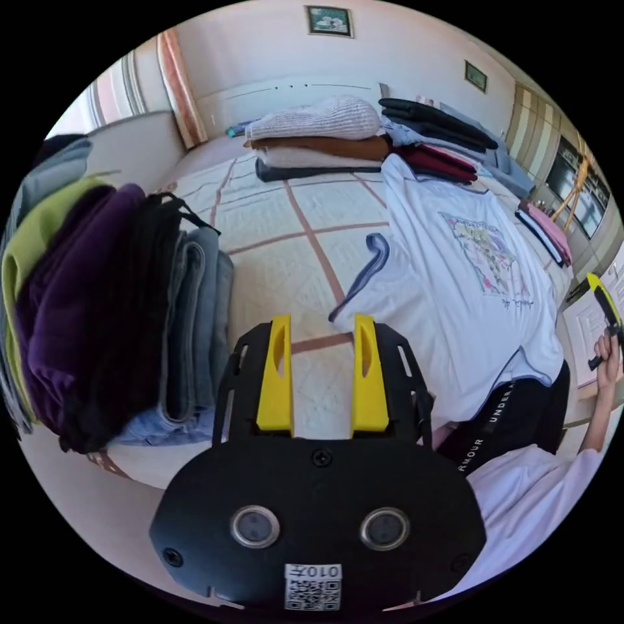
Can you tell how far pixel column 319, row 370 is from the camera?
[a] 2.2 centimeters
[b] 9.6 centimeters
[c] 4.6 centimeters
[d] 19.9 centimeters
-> d
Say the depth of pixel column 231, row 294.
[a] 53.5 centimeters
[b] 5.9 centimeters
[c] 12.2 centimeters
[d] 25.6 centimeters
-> d
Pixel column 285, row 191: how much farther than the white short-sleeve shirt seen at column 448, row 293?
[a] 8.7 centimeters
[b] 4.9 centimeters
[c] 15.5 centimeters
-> c
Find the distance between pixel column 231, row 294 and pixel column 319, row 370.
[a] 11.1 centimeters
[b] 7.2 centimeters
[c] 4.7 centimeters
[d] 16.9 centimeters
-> d
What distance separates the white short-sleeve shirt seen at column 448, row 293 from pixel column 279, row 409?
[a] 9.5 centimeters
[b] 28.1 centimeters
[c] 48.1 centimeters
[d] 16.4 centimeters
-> b
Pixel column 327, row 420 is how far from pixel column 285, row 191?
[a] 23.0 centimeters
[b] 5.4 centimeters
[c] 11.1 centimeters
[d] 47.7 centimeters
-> d
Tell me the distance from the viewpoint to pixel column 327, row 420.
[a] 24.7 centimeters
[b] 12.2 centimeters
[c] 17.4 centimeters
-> c
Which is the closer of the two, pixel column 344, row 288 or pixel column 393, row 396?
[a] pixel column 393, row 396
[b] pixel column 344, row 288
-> a
